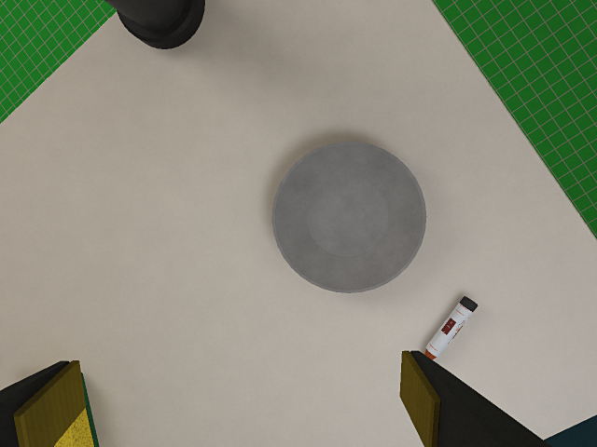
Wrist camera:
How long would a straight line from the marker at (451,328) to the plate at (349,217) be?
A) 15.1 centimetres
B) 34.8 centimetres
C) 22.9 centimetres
A
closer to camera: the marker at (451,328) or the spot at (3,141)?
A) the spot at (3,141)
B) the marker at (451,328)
B
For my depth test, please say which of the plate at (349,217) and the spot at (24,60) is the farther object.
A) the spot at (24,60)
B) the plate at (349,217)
A
